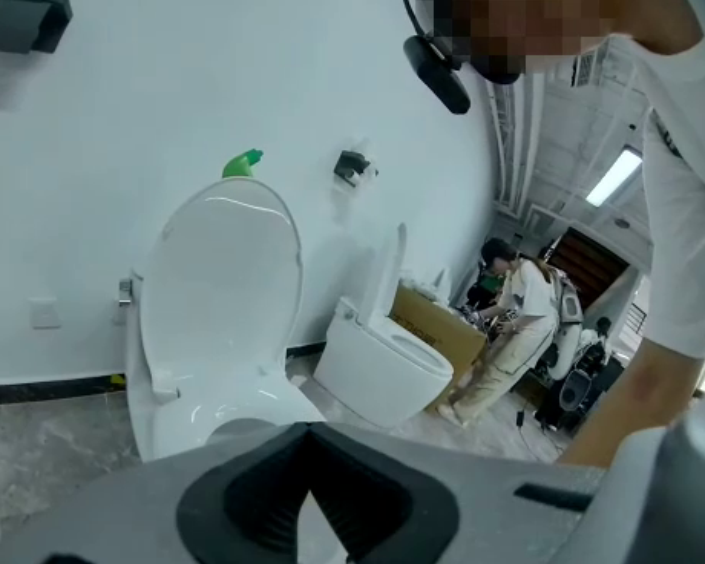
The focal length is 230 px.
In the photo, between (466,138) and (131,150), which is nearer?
(131,150)

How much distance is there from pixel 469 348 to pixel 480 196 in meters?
2.466

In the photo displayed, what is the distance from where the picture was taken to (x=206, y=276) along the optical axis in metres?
0.373

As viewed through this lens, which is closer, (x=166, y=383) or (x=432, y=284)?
(x=166, y=383)

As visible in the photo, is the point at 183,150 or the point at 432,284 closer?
the point at 183,150

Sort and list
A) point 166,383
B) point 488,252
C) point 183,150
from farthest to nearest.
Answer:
point 488,252 → point 183,150 → point 166,383

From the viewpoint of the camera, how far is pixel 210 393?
36.8 cm

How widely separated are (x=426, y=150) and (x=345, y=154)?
2.624 feet

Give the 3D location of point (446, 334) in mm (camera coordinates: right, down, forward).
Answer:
(622, 332, 1477)

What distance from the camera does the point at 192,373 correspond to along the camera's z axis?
37.5 centimetres

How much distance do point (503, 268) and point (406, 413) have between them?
52.28 inches

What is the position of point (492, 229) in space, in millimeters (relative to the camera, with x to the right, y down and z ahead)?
(3091, -1190, 4895)

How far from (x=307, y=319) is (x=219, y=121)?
0.997 metres

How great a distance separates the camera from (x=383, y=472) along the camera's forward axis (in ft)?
0.203

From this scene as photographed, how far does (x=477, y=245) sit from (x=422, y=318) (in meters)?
3.623

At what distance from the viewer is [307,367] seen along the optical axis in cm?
127.5

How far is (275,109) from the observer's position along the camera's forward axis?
0.624 metres

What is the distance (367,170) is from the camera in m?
0.946

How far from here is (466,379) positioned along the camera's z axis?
67.16 inches

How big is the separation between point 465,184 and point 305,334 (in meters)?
2.203

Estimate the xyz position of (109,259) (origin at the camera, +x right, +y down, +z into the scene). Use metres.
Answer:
(-0.634, -0.082, 0.413)

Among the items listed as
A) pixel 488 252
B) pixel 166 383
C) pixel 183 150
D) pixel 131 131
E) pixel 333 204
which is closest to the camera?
pixel 166 383

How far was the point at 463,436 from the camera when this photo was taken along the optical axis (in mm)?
1492
